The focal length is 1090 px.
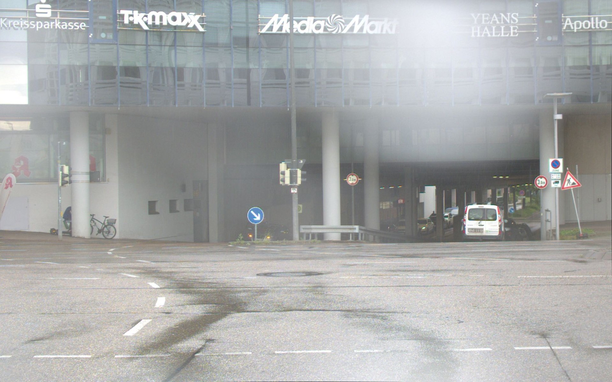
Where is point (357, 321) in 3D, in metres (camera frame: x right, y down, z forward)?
(0.60, 1.48, 12.10)

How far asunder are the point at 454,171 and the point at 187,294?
53.1 m

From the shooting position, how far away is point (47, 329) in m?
11.7

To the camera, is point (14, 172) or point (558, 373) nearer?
point (558, 373)

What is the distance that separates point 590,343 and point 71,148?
36.6 meters

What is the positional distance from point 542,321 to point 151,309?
4.84 m

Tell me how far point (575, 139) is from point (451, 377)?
4866 centimetres

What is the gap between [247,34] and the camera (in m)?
46.4

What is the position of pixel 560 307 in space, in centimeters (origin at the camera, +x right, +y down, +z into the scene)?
(315, 147, 1340)

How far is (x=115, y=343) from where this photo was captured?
10.6m

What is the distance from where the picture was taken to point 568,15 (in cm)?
4719

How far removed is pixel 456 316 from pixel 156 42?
3437 cm

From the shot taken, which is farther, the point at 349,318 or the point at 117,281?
the point at 117,281

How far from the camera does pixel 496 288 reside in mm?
16204

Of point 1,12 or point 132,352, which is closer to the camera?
point 132,352

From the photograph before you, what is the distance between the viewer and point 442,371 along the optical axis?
343 inches

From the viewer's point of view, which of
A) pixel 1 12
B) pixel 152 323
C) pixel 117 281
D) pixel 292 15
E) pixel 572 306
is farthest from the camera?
pixel 292 15

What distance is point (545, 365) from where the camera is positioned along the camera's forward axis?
8975 mm

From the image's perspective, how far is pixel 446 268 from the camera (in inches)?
821

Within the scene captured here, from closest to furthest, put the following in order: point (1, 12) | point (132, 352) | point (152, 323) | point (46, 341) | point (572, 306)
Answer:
1. point (132, 352)
2. point (46, 341)
3. point (152, 323)
4. point (572, 306)
5. point (1, 12)

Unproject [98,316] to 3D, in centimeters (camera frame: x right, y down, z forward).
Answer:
(-243, 153, 1293)

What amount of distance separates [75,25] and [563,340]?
36.1m

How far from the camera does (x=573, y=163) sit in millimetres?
44702
